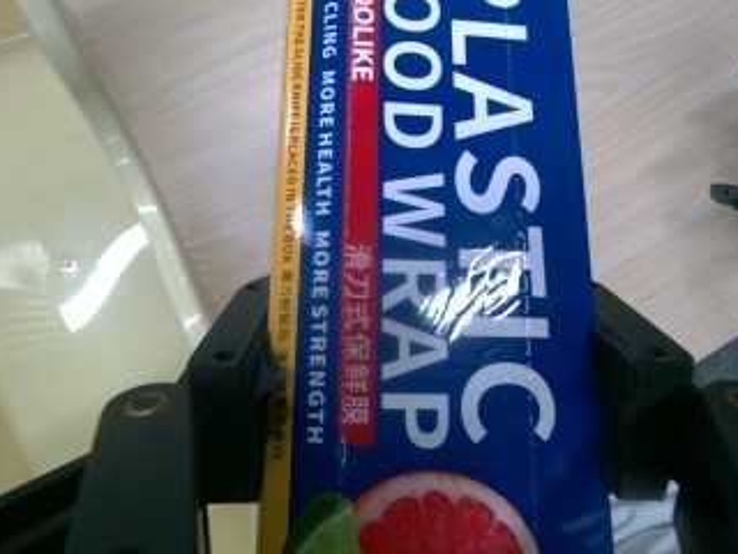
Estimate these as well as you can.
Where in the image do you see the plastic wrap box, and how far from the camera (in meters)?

(457,208), 0.09 m

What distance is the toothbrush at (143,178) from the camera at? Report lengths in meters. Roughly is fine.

I can't find the toothbrush in this picture.

